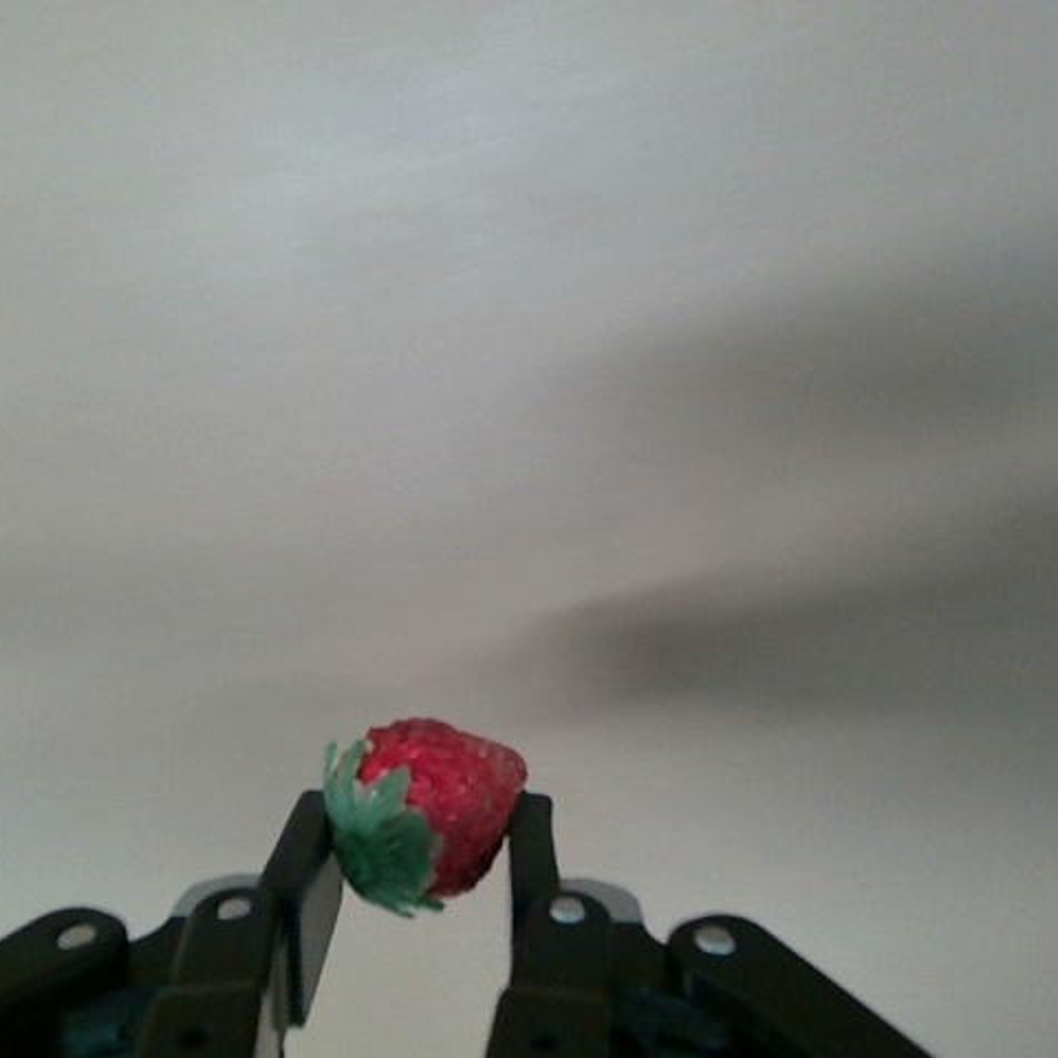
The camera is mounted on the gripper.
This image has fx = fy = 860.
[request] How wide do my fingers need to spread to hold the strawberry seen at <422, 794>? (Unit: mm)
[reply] Somewhere near 31 mm.
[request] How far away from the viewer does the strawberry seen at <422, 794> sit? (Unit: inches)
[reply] That's 5.4 in.
